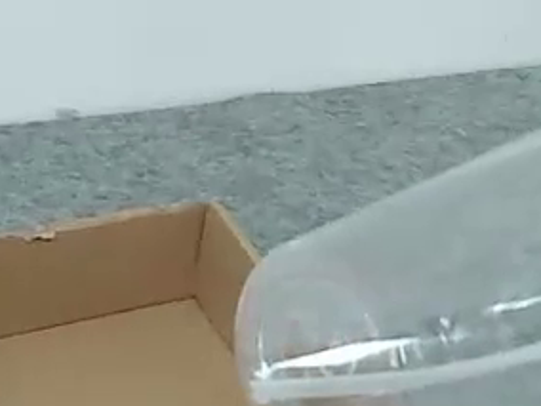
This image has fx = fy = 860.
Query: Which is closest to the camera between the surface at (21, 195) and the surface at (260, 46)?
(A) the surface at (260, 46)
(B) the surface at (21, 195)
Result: (B)
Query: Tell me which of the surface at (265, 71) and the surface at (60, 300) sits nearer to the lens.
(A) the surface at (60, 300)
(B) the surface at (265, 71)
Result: (A)
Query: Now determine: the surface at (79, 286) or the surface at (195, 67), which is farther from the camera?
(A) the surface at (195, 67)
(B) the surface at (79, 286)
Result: (A)
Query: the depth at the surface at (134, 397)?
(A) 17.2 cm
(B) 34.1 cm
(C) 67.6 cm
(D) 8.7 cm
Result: (B)
